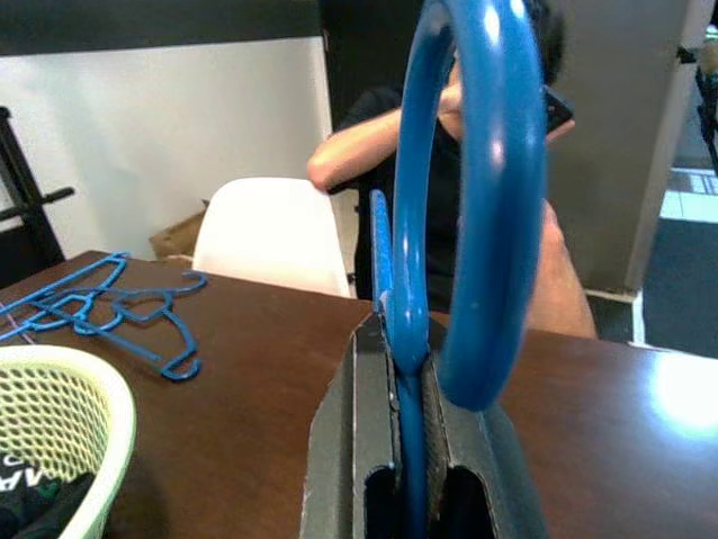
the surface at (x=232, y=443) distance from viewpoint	40.4cm.
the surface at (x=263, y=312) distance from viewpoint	59.6cm.
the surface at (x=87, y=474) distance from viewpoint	36.5cm.
